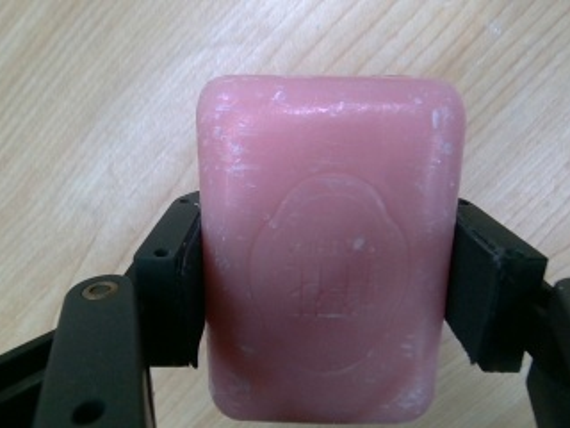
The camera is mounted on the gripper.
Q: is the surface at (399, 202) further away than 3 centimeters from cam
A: yes
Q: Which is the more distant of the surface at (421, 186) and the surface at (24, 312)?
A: the surface at (24, 312)
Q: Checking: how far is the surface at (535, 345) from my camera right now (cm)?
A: around 7.3 centimeters
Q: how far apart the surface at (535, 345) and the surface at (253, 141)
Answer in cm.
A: around 6.6 centimeters
